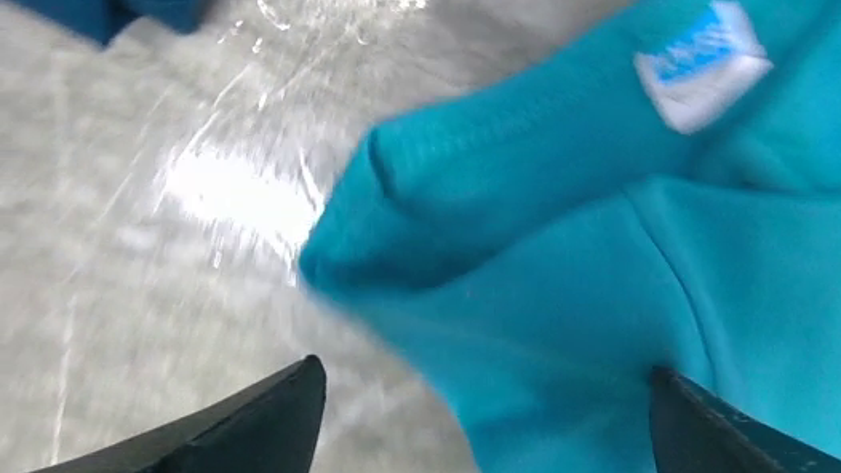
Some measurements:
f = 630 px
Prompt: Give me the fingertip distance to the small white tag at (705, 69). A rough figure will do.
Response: My estimate: 9 centimetres.

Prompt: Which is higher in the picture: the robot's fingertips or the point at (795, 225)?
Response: In the picture, the point at (795, 225) appears higher than the robot's fingertips.

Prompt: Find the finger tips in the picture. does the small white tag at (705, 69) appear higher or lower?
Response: The small white tag at (705, 69) is higher in the picture.

